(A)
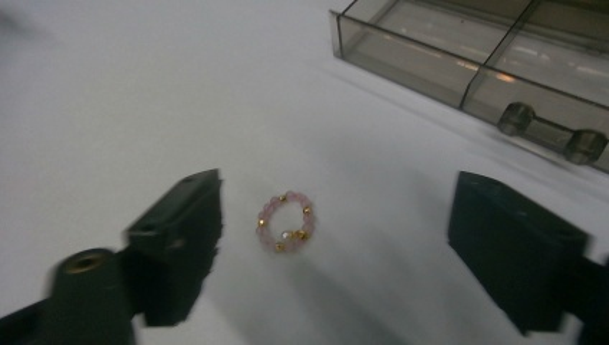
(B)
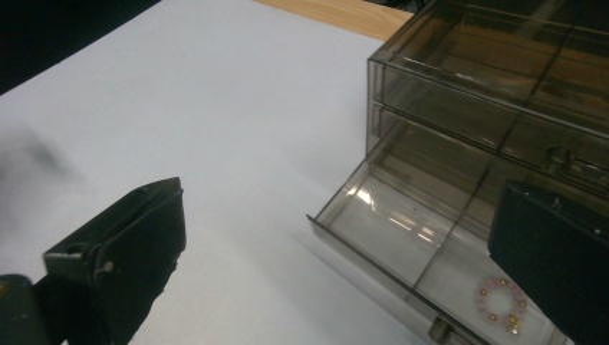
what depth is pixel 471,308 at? 19.1 cm.
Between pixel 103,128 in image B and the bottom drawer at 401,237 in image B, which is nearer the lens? The bottom drawer at 401,237 in image B.
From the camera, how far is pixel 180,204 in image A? 7.1 cm.
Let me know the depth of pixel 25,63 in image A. 23.8 cm.
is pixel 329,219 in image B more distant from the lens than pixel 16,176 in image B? No.
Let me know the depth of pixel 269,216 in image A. 14.3 cm.
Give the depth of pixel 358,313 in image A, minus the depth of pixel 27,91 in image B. -30.0 cm.
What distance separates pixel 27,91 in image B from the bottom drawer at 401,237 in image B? 50.5 cm.
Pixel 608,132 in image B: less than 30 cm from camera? Yes.
